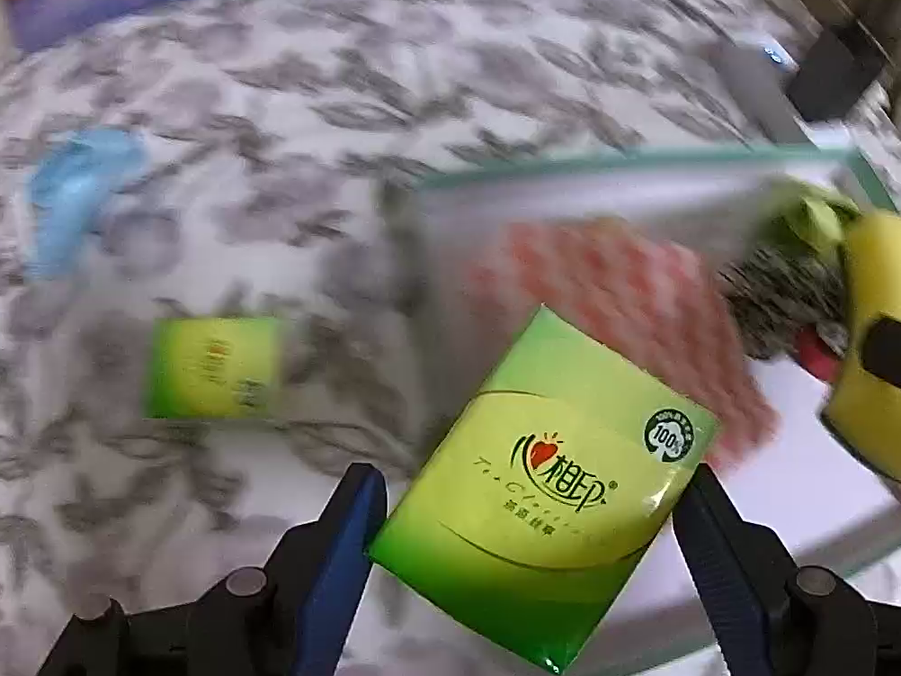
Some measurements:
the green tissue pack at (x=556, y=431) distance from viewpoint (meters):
0.10
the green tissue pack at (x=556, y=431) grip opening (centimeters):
5
